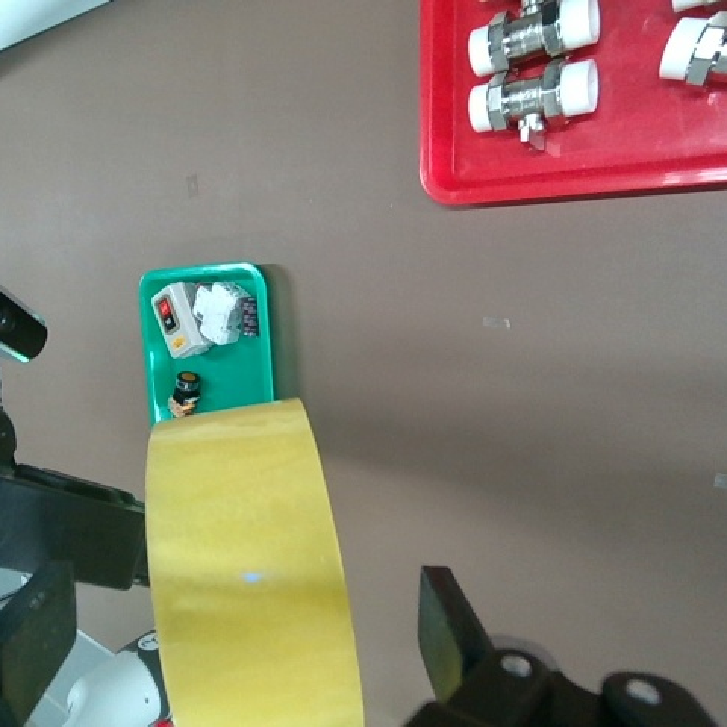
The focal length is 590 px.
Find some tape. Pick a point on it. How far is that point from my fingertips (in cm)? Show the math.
Where the fingertips would meet: at (253, 579), depth ≈ 16.4 cm
Tape: at (255, 632), depth ≈ 14.9 cm
Ahead = object depth - fingertip depth = 14.9 - 16.4 = -1.5 cm
Right of the fingertips ≈ 0.2 cm
Down from the fingertips ≈ 0.8 cm
Total distance = √(ahead² + right² + down²) = √((-1.5)² + 0.2² + 0.8²) = 1.7 cm
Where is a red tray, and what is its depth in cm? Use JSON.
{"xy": [656, 135], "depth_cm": 47.9}
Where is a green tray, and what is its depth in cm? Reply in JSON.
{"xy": [235, 371], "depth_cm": 83.5}
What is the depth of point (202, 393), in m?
0.887
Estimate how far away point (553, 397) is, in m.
0.570
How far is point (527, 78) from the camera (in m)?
0.515
